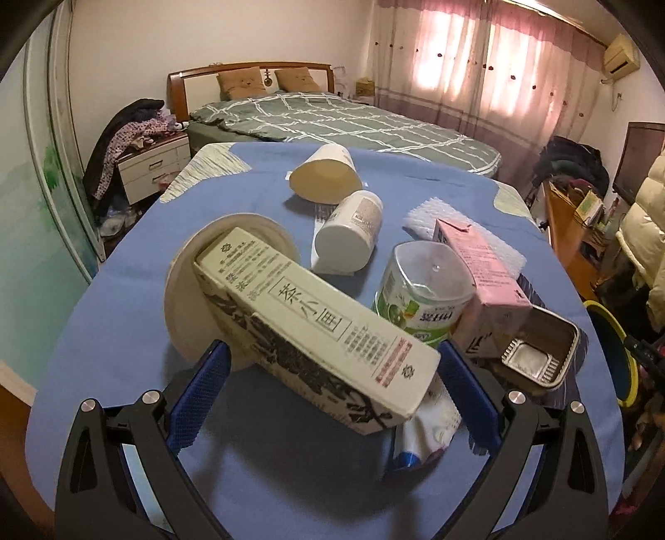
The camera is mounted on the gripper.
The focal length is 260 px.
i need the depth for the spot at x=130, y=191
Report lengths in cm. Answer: 139.2 centimeters
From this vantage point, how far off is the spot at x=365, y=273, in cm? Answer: 22.6 centimeters
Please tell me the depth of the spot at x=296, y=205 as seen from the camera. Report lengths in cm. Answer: 29.9 centimeters
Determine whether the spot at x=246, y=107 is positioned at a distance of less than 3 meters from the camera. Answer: Yep
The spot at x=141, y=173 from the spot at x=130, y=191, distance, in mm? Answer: 159 millimeters
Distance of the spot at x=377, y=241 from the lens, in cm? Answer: 26.1 centimeters
